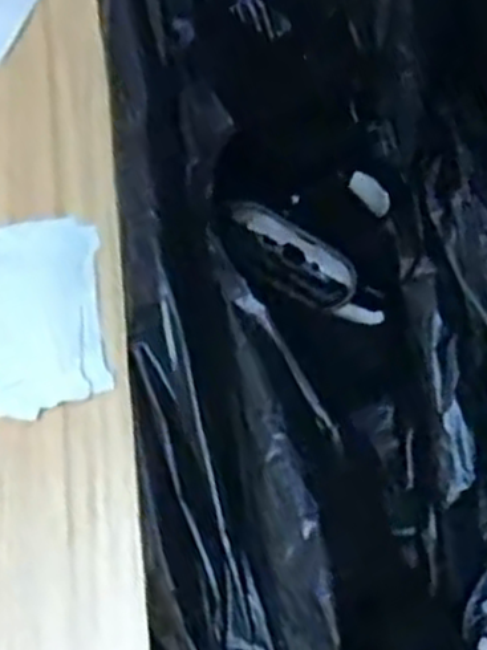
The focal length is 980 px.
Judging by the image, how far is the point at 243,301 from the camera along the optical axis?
14.85 inches

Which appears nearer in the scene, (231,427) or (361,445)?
(231,427)

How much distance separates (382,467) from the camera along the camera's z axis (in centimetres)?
43.8

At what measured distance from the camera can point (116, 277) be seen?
15.70 inches

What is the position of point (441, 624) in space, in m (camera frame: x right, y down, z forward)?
(0.083, 0.125, 0.408)

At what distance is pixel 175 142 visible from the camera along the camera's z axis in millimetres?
401

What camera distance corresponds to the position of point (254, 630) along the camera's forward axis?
0.366 meters

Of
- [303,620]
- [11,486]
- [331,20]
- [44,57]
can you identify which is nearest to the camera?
[303,620]

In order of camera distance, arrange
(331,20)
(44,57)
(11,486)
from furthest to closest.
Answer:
(331,20), (44,57), (11,486)

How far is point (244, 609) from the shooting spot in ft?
1.210

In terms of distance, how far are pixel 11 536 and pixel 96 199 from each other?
0.138m

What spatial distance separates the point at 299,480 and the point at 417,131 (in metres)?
0.150

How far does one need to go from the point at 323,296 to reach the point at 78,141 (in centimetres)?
12.8

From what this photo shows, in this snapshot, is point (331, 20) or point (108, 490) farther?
point (331, 20)

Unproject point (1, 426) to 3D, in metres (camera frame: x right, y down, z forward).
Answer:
(-0.091, 0.038, 0.383)

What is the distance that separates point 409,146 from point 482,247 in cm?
5.1

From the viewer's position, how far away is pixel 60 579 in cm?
37.8

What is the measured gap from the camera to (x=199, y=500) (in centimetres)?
37.2

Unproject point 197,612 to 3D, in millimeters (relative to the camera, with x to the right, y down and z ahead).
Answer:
(-17, 106, 368)

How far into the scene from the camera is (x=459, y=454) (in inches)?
15.08

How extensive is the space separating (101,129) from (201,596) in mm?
194

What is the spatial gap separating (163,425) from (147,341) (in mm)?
33

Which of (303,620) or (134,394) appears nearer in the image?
(303,620)
